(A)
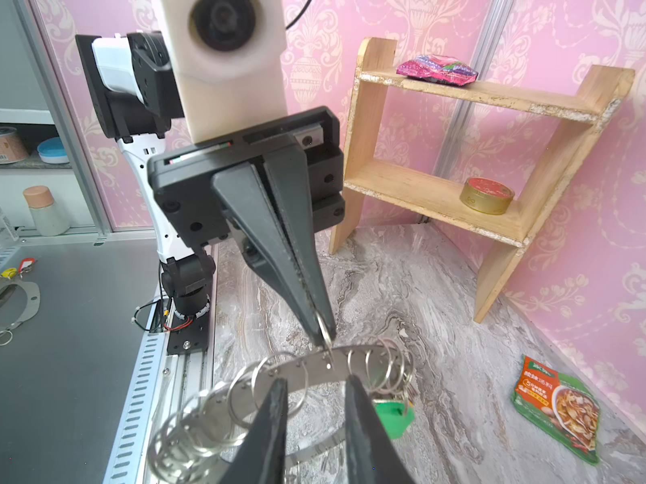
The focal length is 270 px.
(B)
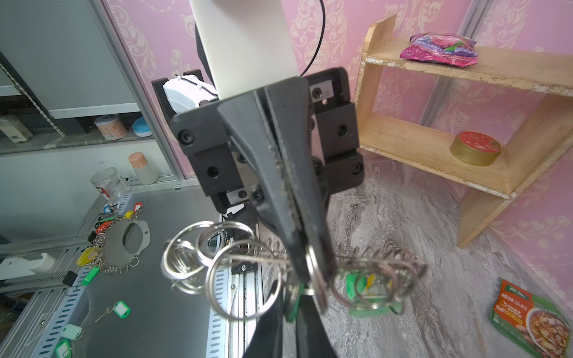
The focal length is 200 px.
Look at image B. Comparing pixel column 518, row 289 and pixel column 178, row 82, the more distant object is pixel column 518, row 289.
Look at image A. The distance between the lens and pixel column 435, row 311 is 655 mm.
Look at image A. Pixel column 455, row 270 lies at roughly 788 mm from the camera.
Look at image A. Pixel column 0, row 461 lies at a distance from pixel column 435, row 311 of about 765 mm.
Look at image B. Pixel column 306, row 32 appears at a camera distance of 582 mm.
